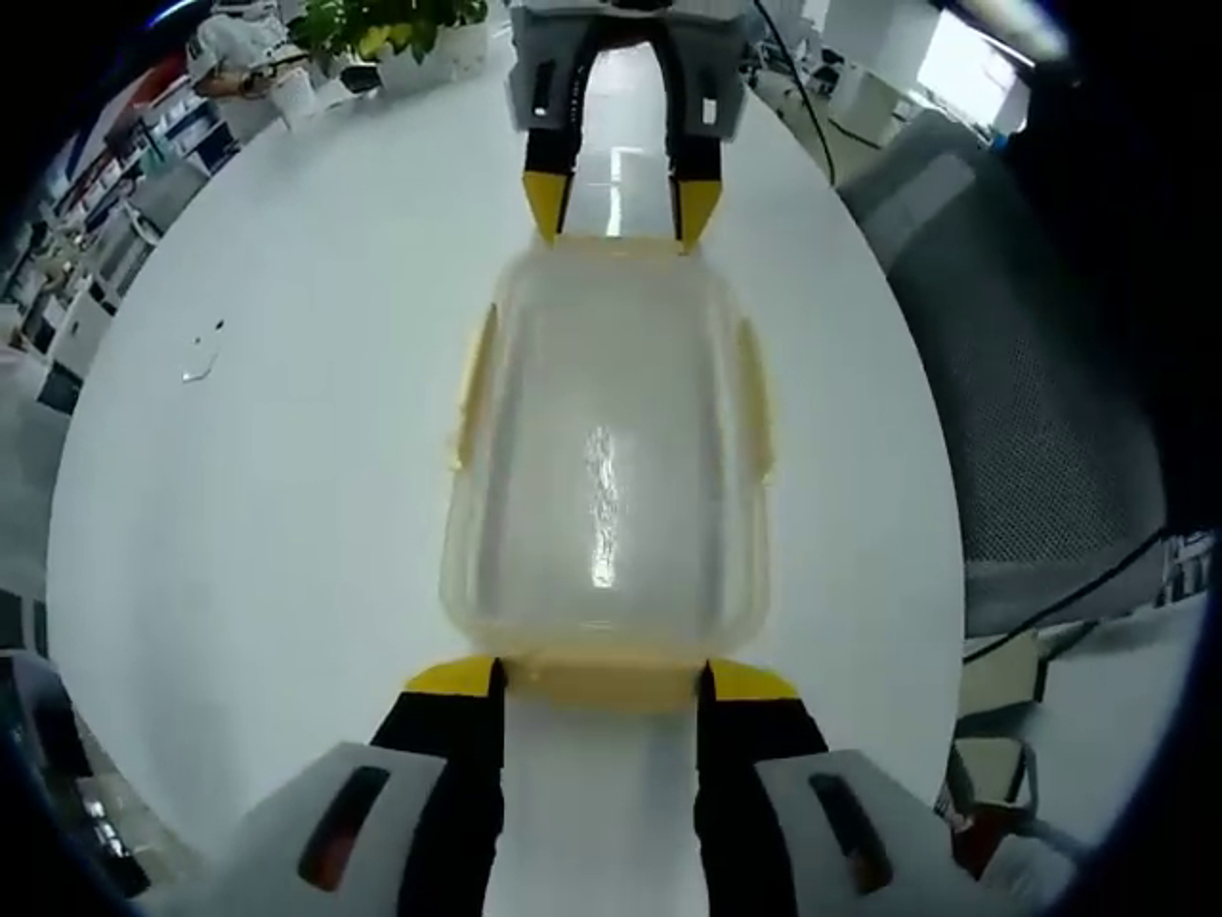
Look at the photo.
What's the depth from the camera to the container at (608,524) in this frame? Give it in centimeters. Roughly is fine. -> 17 cm
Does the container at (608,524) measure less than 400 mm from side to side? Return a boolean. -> true
